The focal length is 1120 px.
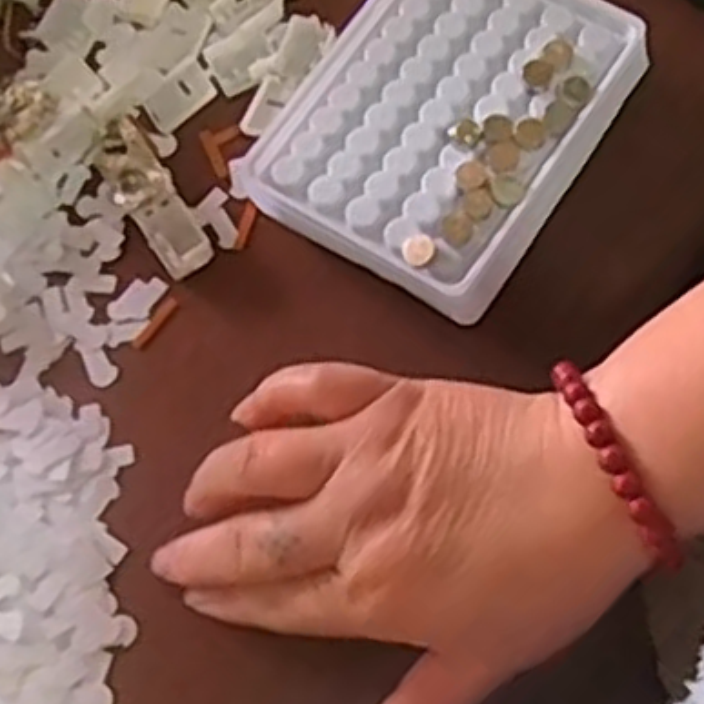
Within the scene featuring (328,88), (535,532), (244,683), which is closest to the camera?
(535,532)

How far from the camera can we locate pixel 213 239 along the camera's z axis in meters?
0.42

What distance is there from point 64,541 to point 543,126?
0.21m

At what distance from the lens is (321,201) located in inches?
15.49

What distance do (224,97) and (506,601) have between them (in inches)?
9.03

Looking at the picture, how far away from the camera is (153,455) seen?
396mm

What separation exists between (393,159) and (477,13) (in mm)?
70

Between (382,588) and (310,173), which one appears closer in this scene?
(382,588)

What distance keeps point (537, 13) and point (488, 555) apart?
0.21 meters

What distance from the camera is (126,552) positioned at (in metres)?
0.38

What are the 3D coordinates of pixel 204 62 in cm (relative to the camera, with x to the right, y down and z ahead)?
(-5.7, -11.4, 44.1)

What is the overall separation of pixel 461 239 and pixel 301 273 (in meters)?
0.07

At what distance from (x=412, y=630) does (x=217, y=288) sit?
0.15 meters

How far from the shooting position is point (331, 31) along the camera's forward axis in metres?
0.44

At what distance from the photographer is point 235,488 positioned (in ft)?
1.10

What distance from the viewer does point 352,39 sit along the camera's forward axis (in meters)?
0.41

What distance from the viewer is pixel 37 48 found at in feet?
1.50

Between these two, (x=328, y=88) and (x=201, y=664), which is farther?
(x=328, y=88)

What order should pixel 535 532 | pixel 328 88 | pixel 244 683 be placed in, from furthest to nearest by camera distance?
1. pixel 328 88
2. pixel 244 683
3. pixel 535 532

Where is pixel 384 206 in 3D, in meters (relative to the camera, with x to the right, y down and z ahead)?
(0.012, -0.051, 0.388)

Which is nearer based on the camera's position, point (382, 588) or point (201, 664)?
point (382, 588)

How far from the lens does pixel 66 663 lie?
370 mm

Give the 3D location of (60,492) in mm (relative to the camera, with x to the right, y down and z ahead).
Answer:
(-98, 47, 392)
